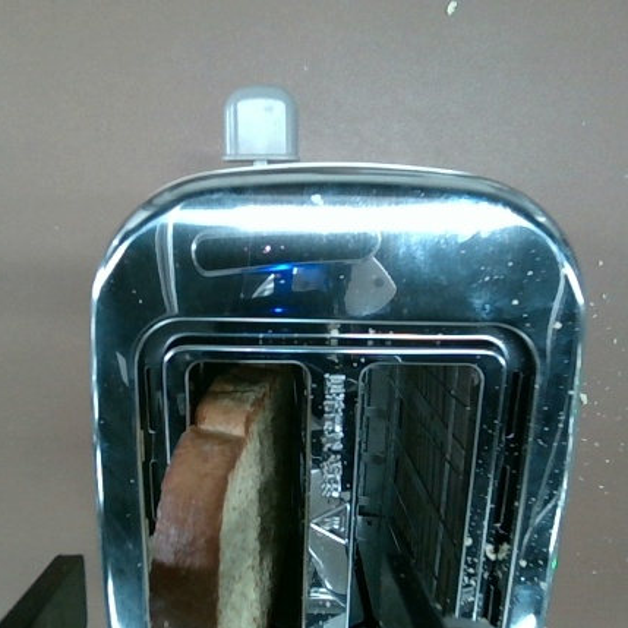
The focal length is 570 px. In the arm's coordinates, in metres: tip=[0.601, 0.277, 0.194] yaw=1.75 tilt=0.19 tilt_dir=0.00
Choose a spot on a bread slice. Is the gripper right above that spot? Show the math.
Bread slice: at (224, 508)
Spot straight below the gripper: (234, 572)
Offset right in the picture ≈ -0.001 m
Offset up in the picture ≈ 0.026 m
Picture right, in the arm's axes = (cos(yaw), sin(yaw)) = (cos(1.75), sin(1.75)) = (-0.178, 0.984)
Picture up, in the arm's axes = (-sin(yaw), cos(yaw)) = (-0.984, -0.178)
Move = offset right * picture right + offset up * picture up = -0.001 * (-0.178, 0.984) + 0.026 * (-0.984, -0.178) = (-0.025, -0.006) m
New position = tip + move = (0.601, 0.277) + (-0.025, -0.006) = (0.576, 0.271) m
Distance to move = sqrt((-0.025)^2 + (-0.006)^2) = 0.026 m
Lined up (within 0.02 m)? 0.026 >= 0.02, so no
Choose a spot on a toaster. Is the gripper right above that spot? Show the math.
Toaster: at (416, 296)
Spot straight below the gripper: (234, 572)
Offset right in the picture ≈ 0.053 m
Offset up in the picture ≈ 0.077 m
Picture right, in the arm's axes = (cos(yaw), sin(yaw)) = (cos(1.75), sin(1.75)) = (-0.178, 0.984)
Picture up, in the arm's axes = (-sin(yaw), cos(yaw)) = (-0.984, -0.178)
Move = offset right * picture right + offset up * picture up = 0.053 * (-0.178, 0.984) + 0.077 * (-0.984, -0.178) = (-0.085, 0.038) m
New position = tip + move = (0.601, 0.277) + (-0.085, 0.038) = (0.516, 0.315) m
Distance to move = sqrt((-0.085)^2 + 0.038^2) = 0.093 m
Lined up (within 0.02 m)? 0.093 >= 0.02, so no
